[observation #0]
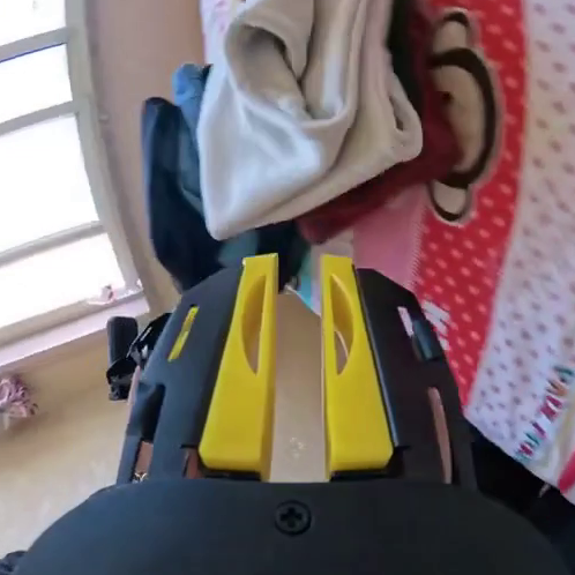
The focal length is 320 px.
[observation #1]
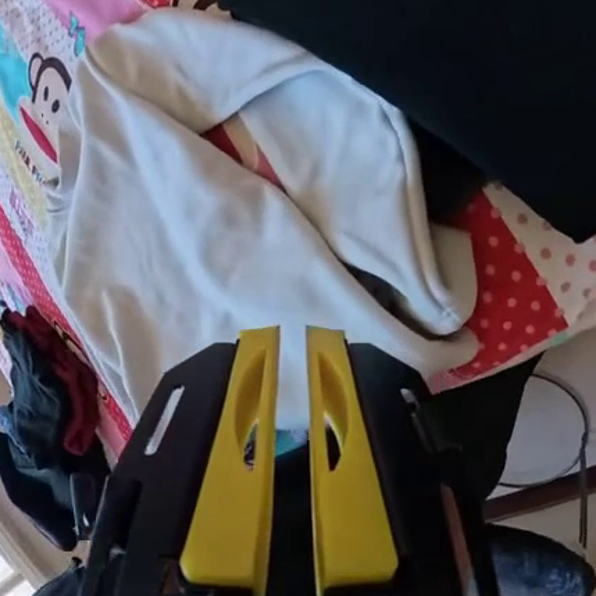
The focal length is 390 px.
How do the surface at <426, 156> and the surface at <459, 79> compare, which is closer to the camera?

the surface at <459, 79>

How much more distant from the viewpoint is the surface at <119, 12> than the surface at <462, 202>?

11.0 centimetres

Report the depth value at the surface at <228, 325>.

40.1 centimetres

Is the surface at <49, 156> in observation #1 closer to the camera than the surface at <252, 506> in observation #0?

no

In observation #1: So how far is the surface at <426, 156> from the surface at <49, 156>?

55.3 centimetres

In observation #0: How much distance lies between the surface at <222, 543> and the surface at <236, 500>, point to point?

0.8 centimetres

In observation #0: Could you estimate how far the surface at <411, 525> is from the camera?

4.4 centimetres

